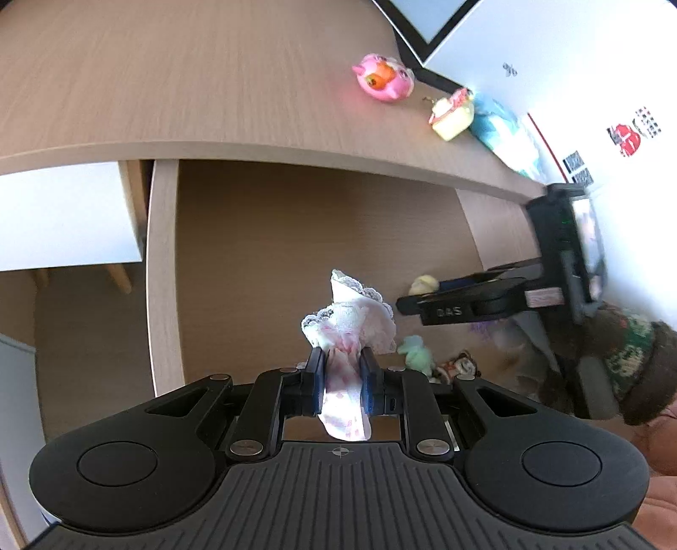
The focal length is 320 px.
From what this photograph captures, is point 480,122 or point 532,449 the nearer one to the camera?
point 532,449

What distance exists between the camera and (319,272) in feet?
1.028

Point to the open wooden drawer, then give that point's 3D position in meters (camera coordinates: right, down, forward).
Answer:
(271,270), at (-0.066, -0.016, 0.294)

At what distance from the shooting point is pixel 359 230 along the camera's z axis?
347 millimetres

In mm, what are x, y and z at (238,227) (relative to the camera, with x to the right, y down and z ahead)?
(-100, -59, 292)

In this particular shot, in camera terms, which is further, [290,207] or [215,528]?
[290,207]

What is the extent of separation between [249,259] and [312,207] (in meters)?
0.094

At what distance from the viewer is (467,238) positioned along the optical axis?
417 millimetres

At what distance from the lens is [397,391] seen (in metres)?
0.098

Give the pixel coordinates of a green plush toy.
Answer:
(417, 351)

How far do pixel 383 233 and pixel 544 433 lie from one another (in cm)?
31.7

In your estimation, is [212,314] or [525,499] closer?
[525,499]

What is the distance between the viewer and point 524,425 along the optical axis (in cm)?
6.2

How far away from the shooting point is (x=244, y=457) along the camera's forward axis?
0.059 m

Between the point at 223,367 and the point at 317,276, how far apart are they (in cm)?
12.6

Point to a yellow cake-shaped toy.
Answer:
(452, 114)

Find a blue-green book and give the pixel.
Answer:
(505, 135)

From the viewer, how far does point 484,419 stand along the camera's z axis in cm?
6.8

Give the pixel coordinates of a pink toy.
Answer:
(385, 78)

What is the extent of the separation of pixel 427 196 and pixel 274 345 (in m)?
0.281

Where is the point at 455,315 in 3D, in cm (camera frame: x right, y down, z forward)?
(9.0, 2.2, 23.5)

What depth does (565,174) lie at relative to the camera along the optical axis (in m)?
0.315
